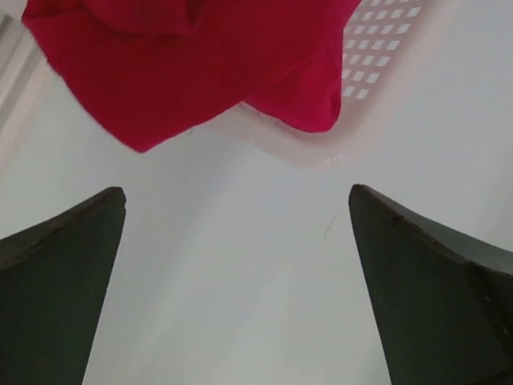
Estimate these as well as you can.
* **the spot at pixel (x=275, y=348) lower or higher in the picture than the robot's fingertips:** lower
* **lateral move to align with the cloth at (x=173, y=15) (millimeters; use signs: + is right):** -24
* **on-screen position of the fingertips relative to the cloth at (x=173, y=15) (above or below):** below
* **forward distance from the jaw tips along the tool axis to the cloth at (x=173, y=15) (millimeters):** 57
